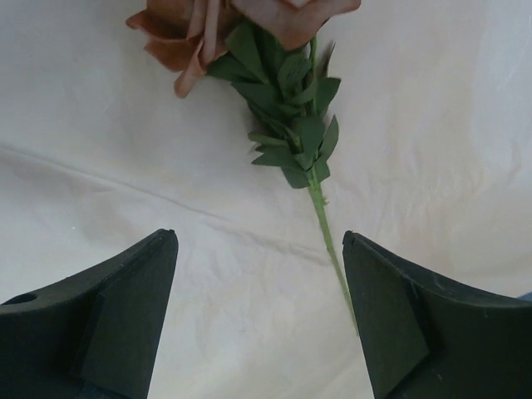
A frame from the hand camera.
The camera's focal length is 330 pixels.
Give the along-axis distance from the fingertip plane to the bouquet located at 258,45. 6.5 cm
